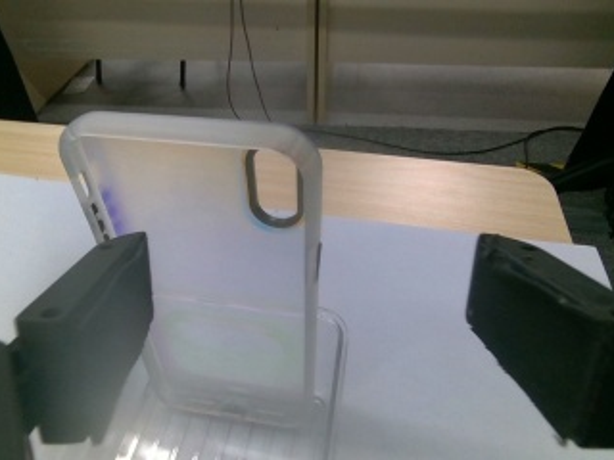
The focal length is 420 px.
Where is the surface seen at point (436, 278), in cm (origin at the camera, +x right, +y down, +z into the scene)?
(7.6, 2.9, 25.4)

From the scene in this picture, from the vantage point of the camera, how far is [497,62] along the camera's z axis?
1290 mm

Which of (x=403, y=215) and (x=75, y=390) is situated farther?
(x=403, y=215)

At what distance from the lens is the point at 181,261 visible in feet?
0.467

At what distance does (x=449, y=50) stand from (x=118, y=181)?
135.8 cm

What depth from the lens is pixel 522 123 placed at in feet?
5.013

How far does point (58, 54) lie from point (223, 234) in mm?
1611

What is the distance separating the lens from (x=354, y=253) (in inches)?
10.53

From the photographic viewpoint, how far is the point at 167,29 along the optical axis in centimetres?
127.4

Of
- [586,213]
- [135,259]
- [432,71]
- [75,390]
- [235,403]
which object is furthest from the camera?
[432,71]

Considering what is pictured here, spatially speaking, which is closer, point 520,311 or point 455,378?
point 520,311

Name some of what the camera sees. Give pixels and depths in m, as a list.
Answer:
- case (202,267): 0.142 m

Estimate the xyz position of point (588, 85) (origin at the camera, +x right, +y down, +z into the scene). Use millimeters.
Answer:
(1066, -553, 1677)

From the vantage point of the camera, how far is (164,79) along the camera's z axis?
1789 mm

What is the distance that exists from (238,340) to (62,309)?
0.113 metres

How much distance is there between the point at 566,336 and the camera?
2.83 inches

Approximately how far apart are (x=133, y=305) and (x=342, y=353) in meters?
0.152

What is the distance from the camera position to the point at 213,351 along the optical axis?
0.602ft
